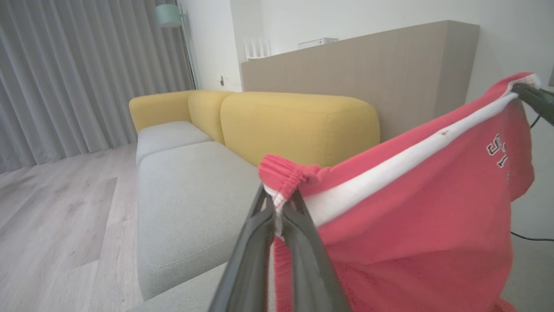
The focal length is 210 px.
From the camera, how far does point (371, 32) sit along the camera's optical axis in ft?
3.338

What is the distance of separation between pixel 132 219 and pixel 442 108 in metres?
1.712

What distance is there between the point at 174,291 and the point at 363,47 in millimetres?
991

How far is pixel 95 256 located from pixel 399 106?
1.578 metres

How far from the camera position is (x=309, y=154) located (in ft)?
2.470

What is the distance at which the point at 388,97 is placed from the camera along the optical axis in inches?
30.43

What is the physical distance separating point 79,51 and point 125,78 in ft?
1.895

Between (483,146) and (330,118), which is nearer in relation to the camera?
(483,146)

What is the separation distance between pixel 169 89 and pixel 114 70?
73.8cm

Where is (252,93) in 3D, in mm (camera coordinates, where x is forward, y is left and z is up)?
(1303, 151, 443)

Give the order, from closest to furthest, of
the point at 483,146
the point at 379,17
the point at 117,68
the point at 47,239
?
the point at 483,146 → the point at 379,17 → the point at 47,239 → the point at 117,68

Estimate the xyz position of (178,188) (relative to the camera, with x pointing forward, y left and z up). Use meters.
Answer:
(0.887, 0.416, -0.097)

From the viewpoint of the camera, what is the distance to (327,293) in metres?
0.055

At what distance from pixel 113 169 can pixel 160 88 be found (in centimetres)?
158.8

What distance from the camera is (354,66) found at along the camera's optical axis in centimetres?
86.4

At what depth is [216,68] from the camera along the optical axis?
2.287m

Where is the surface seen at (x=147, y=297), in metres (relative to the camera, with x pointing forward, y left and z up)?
(0.558, 0.351, -0.358)

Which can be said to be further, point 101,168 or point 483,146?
point 101,168

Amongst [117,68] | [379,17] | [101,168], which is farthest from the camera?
[117,68]

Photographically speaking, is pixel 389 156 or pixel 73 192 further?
pixel 73 192

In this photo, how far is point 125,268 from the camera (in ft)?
3.218

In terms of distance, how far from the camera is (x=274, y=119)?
92.3 cm

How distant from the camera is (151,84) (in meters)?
3.149
